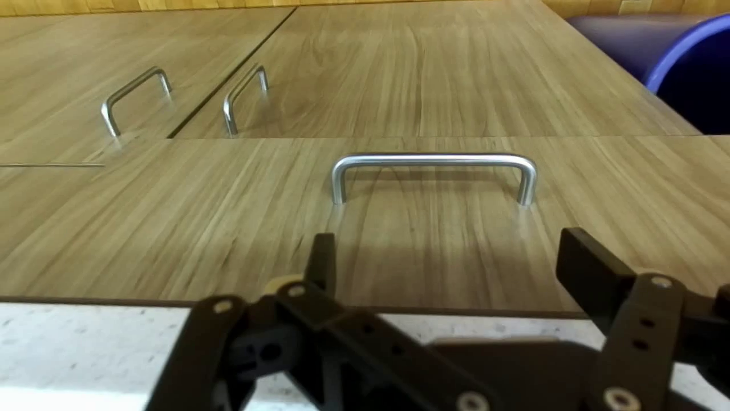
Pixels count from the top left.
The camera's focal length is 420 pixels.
Q: How far back from the lens is the whole bar handle at column 434, row 160?
a: 0.22 m
b: 0.39 m
A: a
Q: How far back from the lens is point column 270, row 367?
a: 0.11 m
b: 0.07 m
A: a
Q: How far back from the lens is point column 680, row 324?
a: 0.06 m
b: 0.09 m
c: 0.04 m
d: 0.03 m
A: b
Q: How far back from the lens is point column 393, row 290?
a: 0.12 m
b: 0.07 m
c: 0.18 m
A: c
Q: How far back from the lens is point column 60, row 56?
a: 1.25 m
b: 5.73 m
c: 2.67 m
d: 0.58 m
A: d
